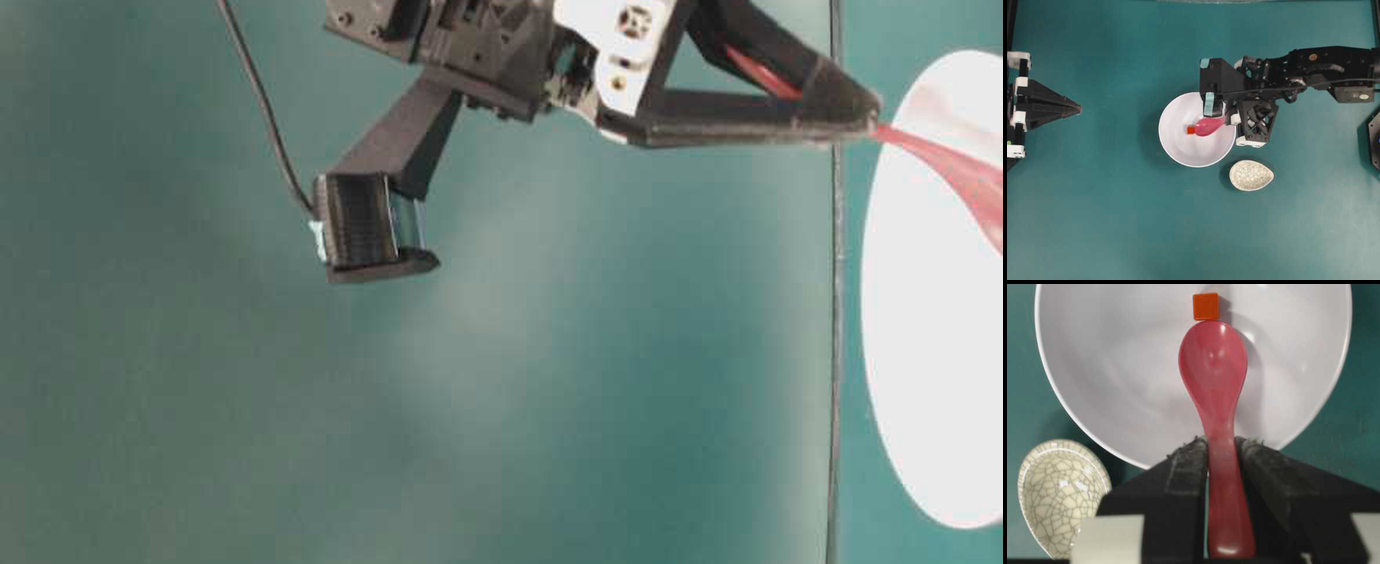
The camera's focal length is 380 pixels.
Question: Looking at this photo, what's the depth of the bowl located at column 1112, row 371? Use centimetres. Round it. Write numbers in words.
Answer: twenty-two centimetres

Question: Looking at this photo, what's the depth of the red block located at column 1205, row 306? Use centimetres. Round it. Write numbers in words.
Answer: twenty-two centimetres

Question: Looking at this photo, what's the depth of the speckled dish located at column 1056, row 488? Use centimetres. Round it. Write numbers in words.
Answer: twenty-seven centimetres

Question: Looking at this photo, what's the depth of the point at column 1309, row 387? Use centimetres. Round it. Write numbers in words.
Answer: nineteen centimetres

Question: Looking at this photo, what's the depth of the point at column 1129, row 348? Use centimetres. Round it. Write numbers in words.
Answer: twenty-three centimetres

